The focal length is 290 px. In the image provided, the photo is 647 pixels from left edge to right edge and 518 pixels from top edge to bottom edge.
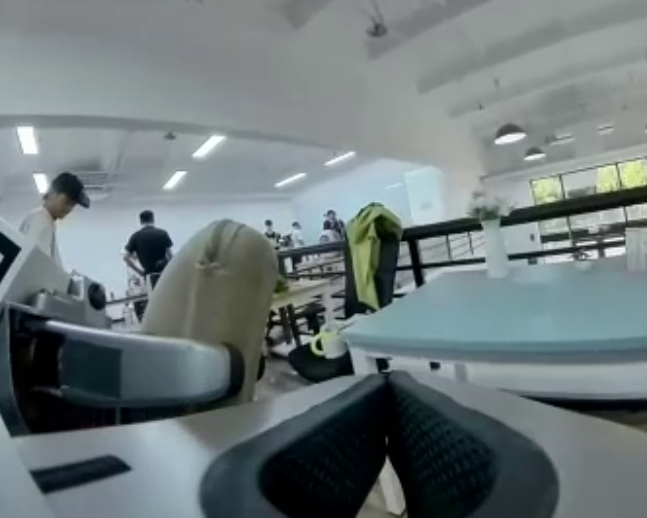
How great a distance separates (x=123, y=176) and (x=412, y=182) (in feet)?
19.459

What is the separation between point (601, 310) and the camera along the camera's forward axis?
0.491m

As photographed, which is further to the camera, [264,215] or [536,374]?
[264,215]

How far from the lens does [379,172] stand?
19.280 ft

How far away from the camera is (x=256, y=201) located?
6.678m

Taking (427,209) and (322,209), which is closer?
(427,209)

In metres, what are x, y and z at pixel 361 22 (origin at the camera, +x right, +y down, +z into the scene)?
(0.342, -2.926, 2.970)

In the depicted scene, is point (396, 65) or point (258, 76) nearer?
point (258, 76)

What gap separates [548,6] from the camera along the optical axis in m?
2.340

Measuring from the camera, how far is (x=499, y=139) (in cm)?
379.9

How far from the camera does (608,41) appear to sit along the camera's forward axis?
2526 millimetres

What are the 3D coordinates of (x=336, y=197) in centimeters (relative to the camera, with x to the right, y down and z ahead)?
(25.5, -134.2, 638.6)

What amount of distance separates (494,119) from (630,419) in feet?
21.318

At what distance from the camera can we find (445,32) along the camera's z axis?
10.478 feet

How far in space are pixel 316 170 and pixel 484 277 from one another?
5.703 metres

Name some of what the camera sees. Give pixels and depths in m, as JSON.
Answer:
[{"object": "pale blue table", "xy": [593, 316], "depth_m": 0.482}]

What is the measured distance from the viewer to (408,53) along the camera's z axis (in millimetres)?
3713

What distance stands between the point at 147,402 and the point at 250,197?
22.494 feet
